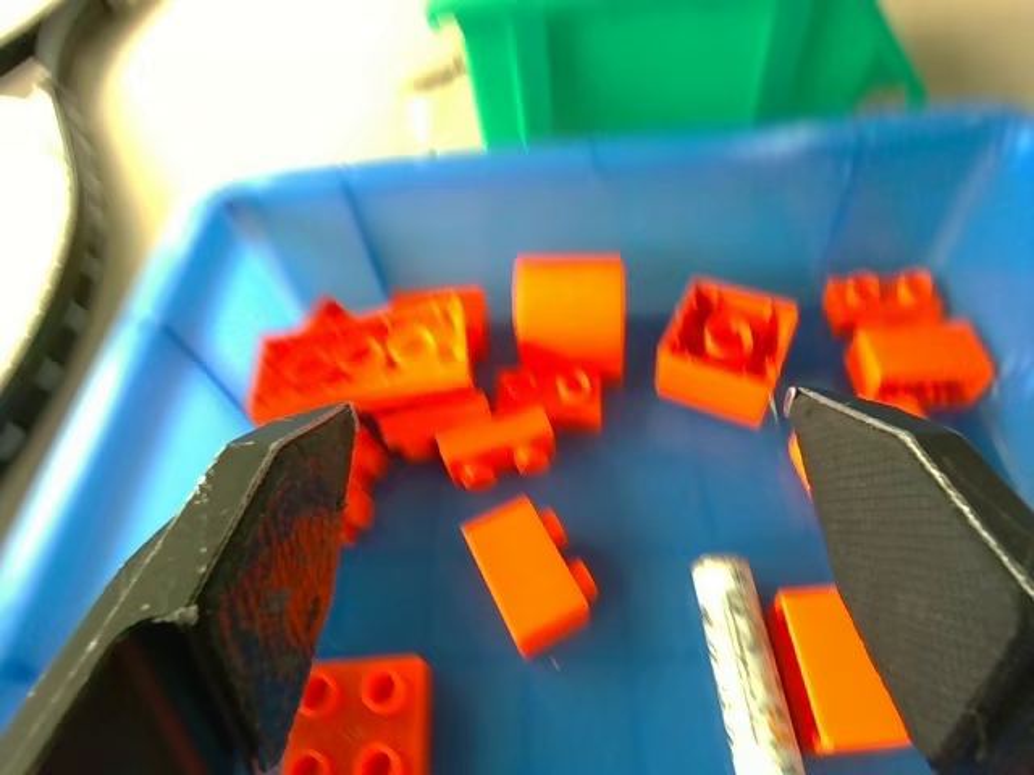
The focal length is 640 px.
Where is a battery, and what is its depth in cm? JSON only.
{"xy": [743, 654], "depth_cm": 14.2}
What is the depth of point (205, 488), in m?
0.066
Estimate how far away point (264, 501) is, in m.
0.066
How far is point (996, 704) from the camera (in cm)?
6.0
